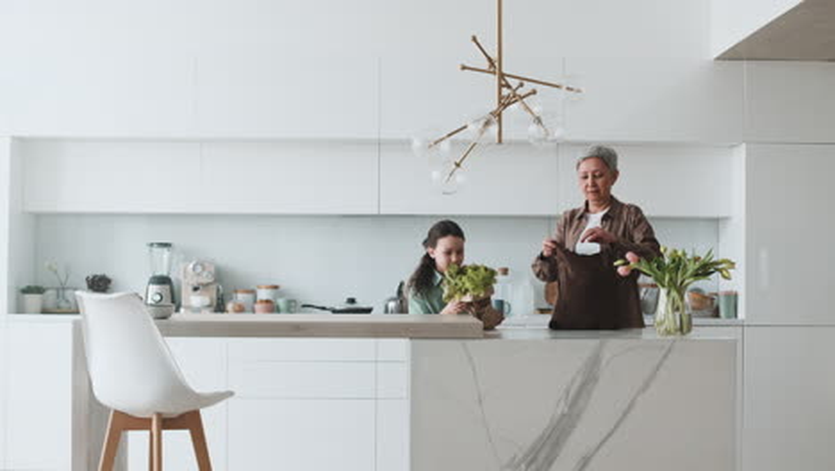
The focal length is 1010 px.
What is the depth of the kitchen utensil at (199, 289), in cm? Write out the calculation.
Edge pixels: (199, 259), (199, 312)
Physical size ≈ 29.2 cm
Size in the image = 312 - 259 = 53 px
Distance = focal length * physical size / size in the image = 1010 * 29.2 / 53 = 556.5 cm
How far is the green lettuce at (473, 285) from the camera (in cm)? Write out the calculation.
Edge pixels: (443, 282), (495, 282)
Physical size ≈ 17.6 cm
Size in the image = 495 - 443 = 52 px
Distance = focal length * physical size / size in the image = 1010 * 17.6 / 52 = 341.8 cm
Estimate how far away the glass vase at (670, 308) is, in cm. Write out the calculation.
Edge pixels: (667, 288), (667, 335)
Physical size ≈ 14.8 cm
Size in the image = 335 - 288 = 47 px
Distance = focal length * physical size / size in the image = 1010 * 14.8 / 47 = 318.0 cm
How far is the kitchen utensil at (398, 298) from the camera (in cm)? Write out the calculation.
Edge pixels: (402, 280), (402, 314)
Physical size ≈ 17.7 cm
Size in the image = 314 - 280 = 34 px
Distance = focal length * physical size / size in the image = 1010 * 17.7 / 34 = 525.8 cm
